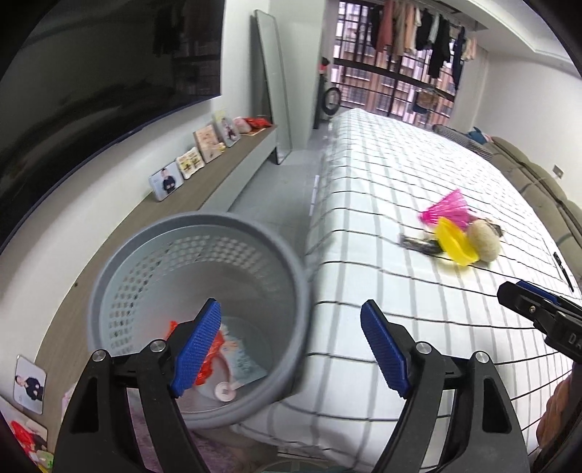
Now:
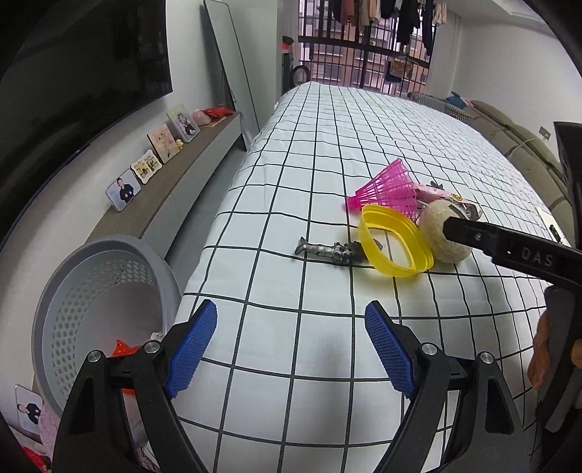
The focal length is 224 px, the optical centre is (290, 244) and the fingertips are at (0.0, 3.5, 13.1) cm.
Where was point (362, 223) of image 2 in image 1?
[440, 229]
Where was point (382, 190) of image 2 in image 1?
[445, 209]
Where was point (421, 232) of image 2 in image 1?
[469, 239]
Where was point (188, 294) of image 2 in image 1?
[333, 262]
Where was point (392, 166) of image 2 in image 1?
[452, 193]
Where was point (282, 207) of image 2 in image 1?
[381, 211]
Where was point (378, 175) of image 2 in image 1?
[443, 198]
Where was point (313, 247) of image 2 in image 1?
[412, 240]
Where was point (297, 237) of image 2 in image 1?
[396, 232]
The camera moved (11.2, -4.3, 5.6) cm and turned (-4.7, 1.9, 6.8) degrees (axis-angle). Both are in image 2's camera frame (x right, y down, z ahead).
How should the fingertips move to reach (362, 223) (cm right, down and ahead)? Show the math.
Match in image 1: (440, 229)
Lens distortion: too large to triangulate
Depth by eye ≈ 16.6 cm
Right of the camera ≈ 5.5 cm
Down from the camera ≈ -1.6 cm
From the fingertips = (right, down, depth) − fingertips = (5.5, -1.6, 16.6) − (0.0, 3.5, 13.1) = (5.5, -5.1, 3.5) cm
Between the fingers? no
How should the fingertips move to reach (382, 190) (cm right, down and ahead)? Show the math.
Match in image 1: (445, 209)
Lens distortion: too large to triangulate
Depth by eye ≈ 19.6 cm
Right of the camera ≈ 8.8 cm
Down from the camera ≈ -5.2 cm
From the fingertips = (right, down, depth) − fingertips = (8.8, -5.2, 19.6) − (0.0, 3.5, 13.1) = (8.8, -8.7, 6.5) cm
Between the fingers? no
